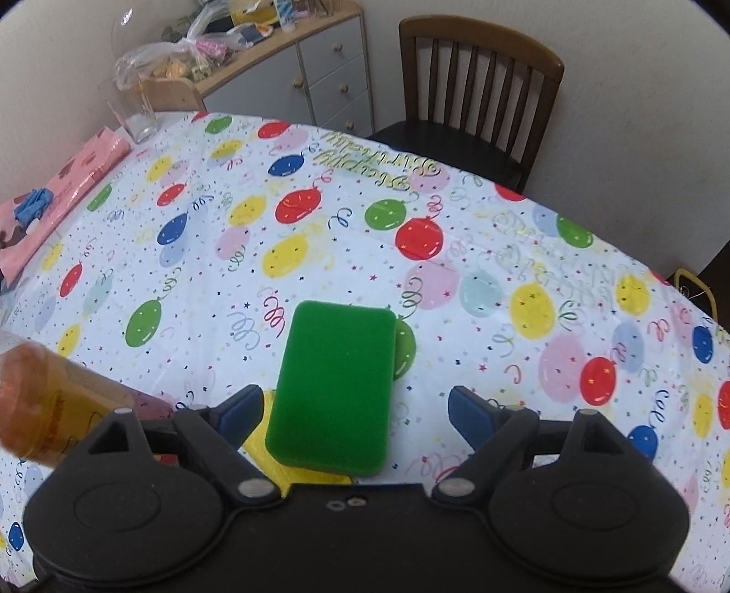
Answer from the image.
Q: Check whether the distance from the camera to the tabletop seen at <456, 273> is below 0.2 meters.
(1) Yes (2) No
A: (2) No
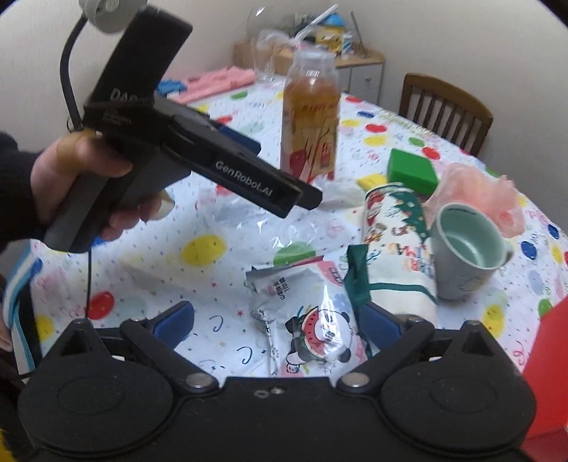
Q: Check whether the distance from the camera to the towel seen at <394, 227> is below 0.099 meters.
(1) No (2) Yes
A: (1) No
